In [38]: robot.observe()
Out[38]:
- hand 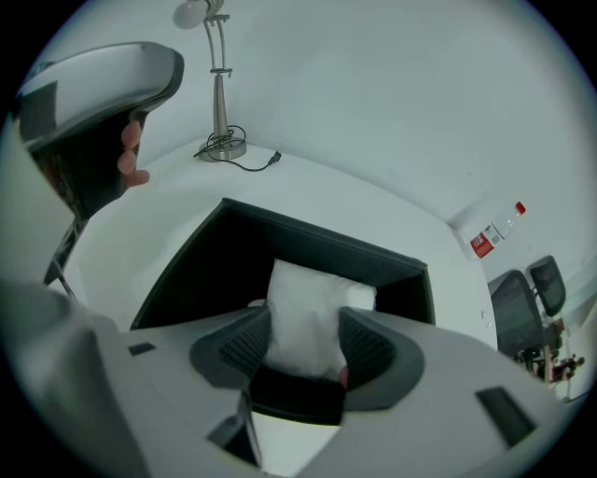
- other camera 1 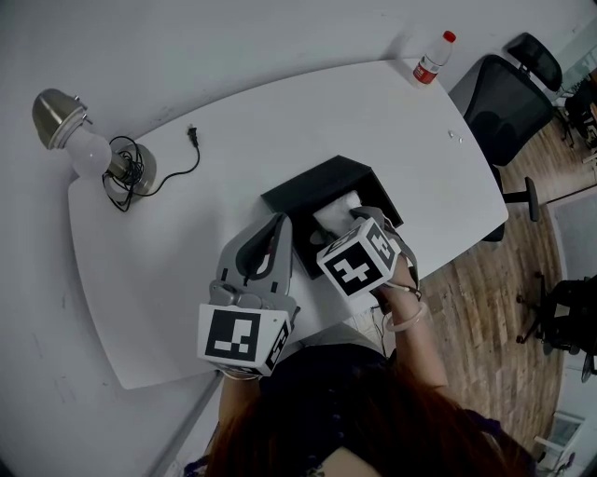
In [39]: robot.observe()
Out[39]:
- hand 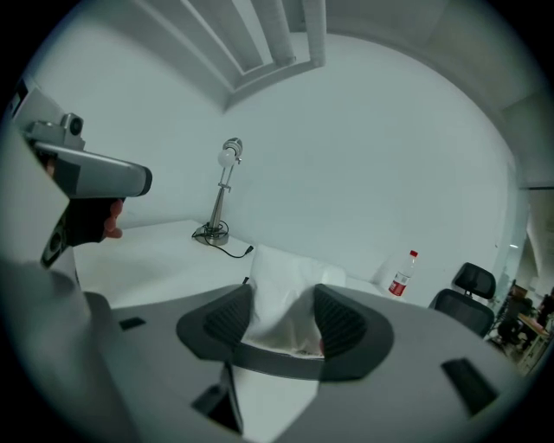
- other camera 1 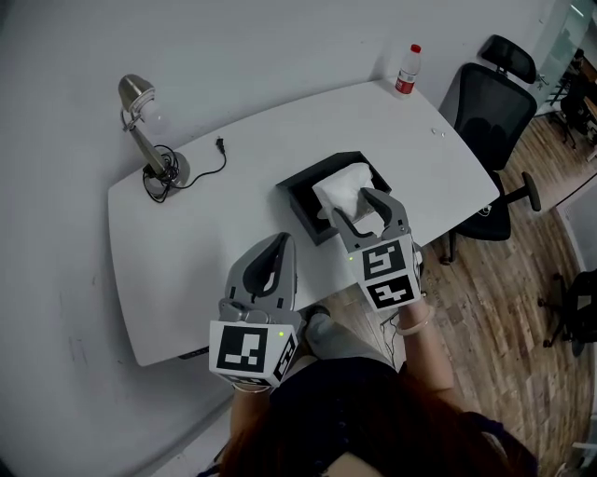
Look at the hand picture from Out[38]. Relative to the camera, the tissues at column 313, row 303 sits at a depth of 103 millimeters.
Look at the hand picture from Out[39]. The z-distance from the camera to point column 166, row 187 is 503 millimeters.
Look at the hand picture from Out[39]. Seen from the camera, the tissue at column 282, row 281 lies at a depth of 112 millimeters.
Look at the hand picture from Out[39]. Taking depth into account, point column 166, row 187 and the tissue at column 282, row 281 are 702 millimeters apart.
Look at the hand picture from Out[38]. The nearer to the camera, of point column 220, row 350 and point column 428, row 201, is point column 220, row 350.
